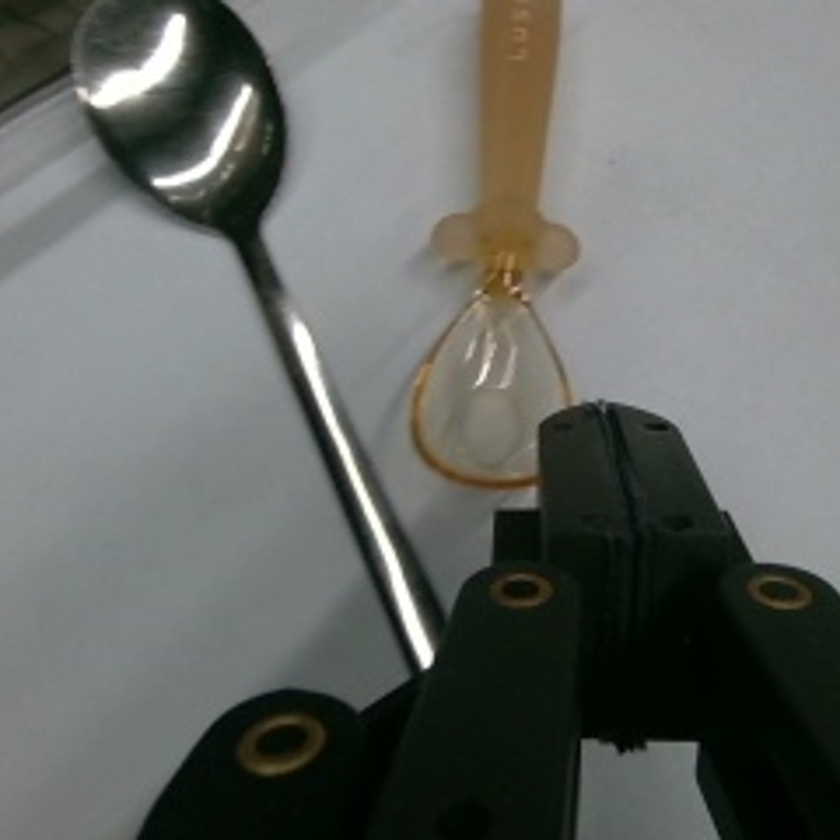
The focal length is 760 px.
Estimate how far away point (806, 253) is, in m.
0.158
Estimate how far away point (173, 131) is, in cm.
14.6
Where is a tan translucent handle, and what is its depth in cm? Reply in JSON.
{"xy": [495, 236], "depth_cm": 14.2}
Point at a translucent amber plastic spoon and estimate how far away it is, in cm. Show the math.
Position in the image: (491, 386)
Endpoints: (435, 241), (575, 244)
Span in the image = √((575 − 435)² + (244 − 241)²) = 140 px
Actual span ≈ 2.7 cm
Depth = focal length × actual span ÷ span in the image = 760 × 2.7 ÷ 140 = 14.7 cm
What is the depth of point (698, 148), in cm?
16.8
